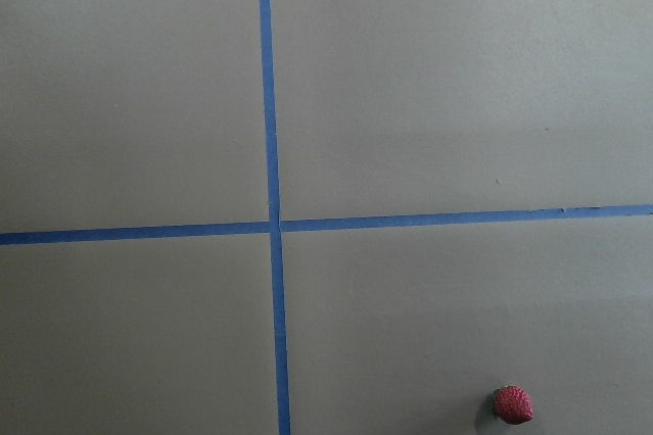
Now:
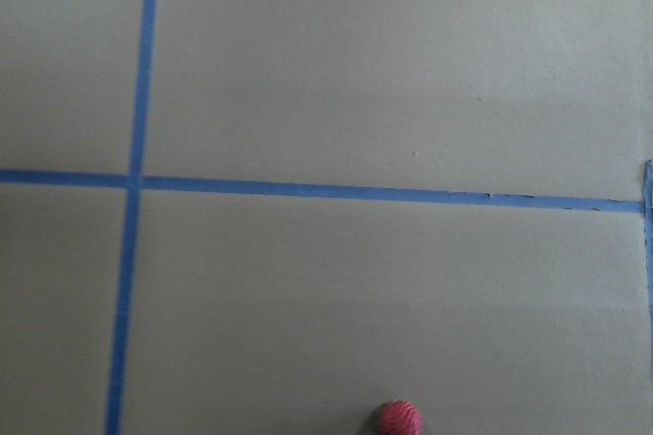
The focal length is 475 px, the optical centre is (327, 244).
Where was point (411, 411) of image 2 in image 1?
[522, 393]
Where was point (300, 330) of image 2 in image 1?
[422, 335]
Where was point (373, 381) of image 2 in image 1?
[485, 372]
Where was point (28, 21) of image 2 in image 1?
[173, 101]
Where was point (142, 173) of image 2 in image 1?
[281, 218]
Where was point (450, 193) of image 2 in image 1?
[531, 211]
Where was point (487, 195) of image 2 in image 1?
[561, 210]
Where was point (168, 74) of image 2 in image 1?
[291, 134]
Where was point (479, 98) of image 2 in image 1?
[547, 128]
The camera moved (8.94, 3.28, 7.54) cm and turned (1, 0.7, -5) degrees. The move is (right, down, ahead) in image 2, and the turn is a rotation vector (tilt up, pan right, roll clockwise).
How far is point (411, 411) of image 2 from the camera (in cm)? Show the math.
Same point in image 1: (522, 393)
Lens distortion: small
Corrected for the turn = (522, 393) rotated by (-1, -0.7, 5) degrees = (502, 418)
Parallax in x = 502 - 411 = 91 px
Pixels from centre = 502 - 327 = 175 px
Depth = (focal length * move right - pixels from centre * move ahead) / parallax = (475 * 8.94 - 175 * 7.54) / 91 = (4246.5 - 1319.5) / 91 = 2927 / 91 = 32.2 cm
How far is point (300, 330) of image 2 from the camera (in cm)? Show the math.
Same point in image 1: (422, 335)
Lens distortion: small
Corrected for the turn = (422, 335) rotated by (-1, -0.7, 5) degrees = (408, 351)
Parallax in x = 408 - 300 = 108 px
Pixels from centre = 408 - 327 = 81 px
Depth = (focal length * move right - pixels from centre * move ahead) / parallax = (475 * 8.94 - 81 * 7.54) / 108 = (4246.5 - 610.74) / 108 = 3635.76 / 108 = 33.7 cm
